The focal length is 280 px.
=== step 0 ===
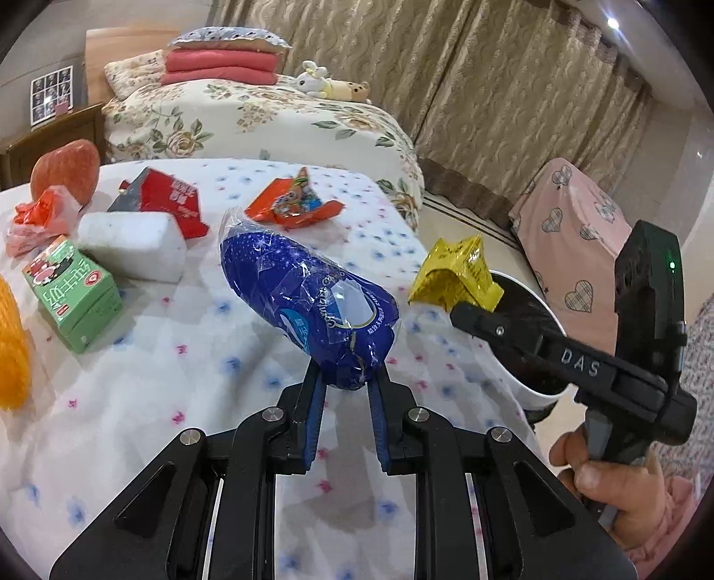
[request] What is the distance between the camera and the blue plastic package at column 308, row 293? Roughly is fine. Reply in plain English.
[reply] 108 mm.
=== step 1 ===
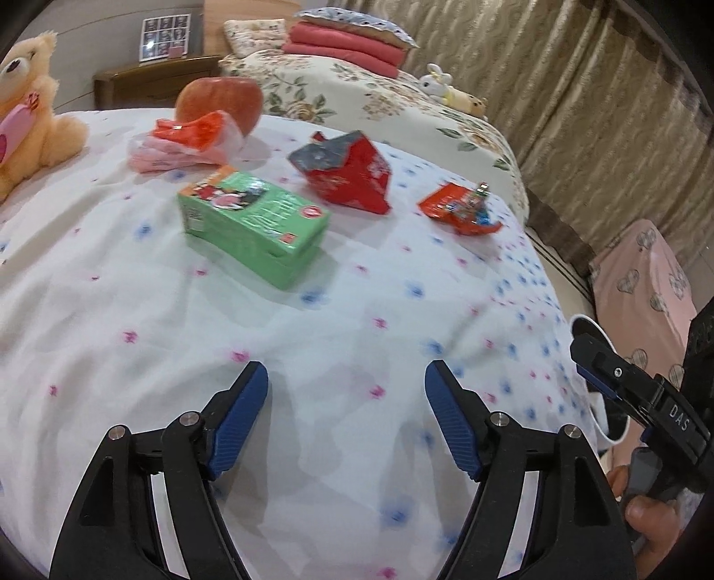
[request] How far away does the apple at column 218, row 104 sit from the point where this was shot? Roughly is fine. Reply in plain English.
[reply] Around 179 mm.
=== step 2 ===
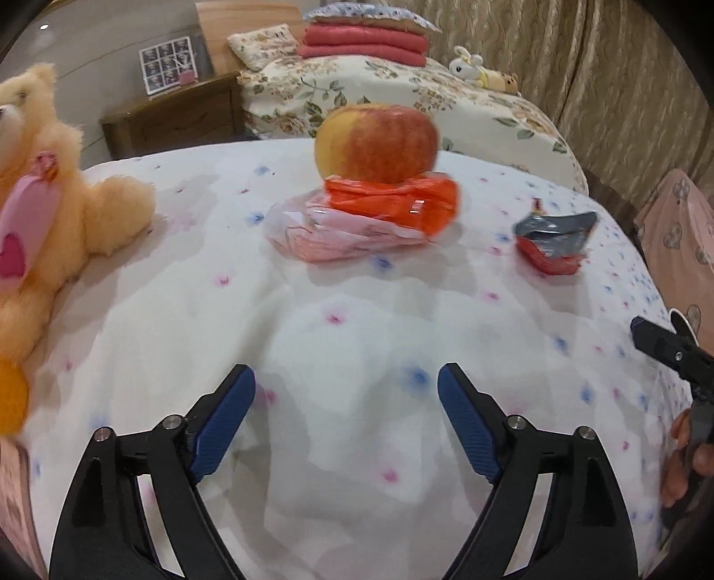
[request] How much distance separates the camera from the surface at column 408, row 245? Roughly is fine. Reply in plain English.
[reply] Depth: 161 mm.
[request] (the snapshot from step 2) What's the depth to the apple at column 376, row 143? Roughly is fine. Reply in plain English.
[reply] It's about 145 mm away.
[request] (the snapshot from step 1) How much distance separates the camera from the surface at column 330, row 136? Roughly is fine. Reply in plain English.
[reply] Around 313 mm.
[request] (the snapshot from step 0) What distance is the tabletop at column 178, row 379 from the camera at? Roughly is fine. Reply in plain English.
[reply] Maybe 125 mm.
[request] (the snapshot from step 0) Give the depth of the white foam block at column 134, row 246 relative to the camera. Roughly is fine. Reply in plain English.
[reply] Its depth is about 127 mm.
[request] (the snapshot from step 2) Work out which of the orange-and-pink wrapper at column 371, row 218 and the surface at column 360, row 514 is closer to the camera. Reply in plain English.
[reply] I'd say the surface at column 360, row 514.
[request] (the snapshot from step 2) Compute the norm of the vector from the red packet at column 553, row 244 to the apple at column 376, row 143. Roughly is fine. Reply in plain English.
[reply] It comes to 133 mm.
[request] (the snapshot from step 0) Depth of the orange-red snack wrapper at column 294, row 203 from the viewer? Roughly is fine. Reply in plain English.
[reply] Estimated at 226 mm.
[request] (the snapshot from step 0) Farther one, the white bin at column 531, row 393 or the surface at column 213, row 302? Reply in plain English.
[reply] The white bin at column 531, row 393 is more distant.
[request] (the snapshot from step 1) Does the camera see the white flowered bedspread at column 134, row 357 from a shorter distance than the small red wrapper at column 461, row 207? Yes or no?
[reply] yes
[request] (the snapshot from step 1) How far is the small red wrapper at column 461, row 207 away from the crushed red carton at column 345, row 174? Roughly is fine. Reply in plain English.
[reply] I'd say 115 mm.
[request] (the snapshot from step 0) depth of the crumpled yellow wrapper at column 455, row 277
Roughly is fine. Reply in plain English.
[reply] Depth: 174 mm.
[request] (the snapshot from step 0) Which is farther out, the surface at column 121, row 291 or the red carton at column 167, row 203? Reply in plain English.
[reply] Probably the red carton at column 167, row 203.
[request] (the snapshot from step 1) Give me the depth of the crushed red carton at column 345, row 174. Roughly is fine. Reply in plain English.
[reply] 183 mm.
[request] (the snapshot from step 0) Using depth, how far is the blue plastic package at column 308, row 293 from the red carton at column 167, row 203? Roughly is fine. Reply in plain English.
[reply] Just about 153 mm.
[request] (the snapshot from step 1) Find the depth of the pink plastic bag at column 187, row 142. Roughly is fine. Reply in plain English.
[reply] I'd say 169 mm.
